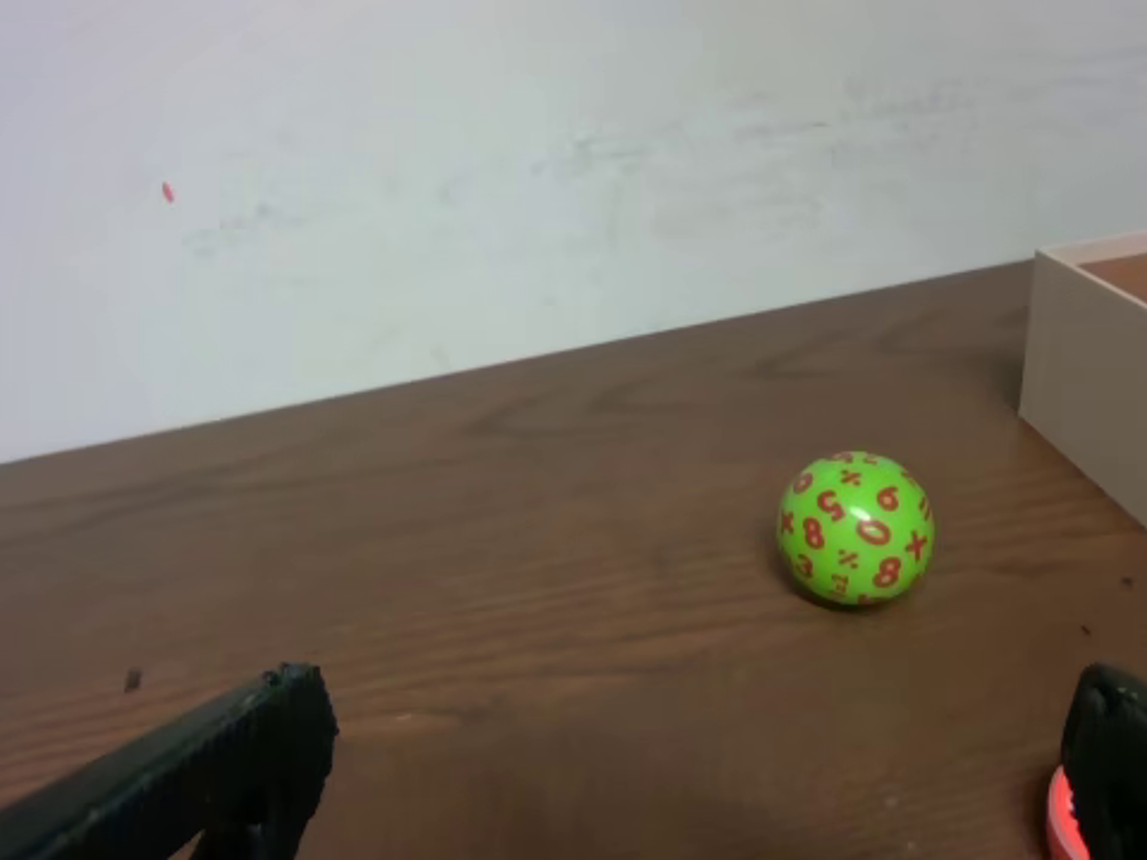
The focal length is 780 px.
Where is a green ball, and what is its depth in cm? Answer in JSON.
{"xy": [856, 512], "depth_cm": 30.9}
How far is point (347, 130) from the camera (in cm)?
51.0
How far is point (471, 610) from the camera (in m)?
0.372
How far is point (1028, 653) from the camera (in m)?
0.309
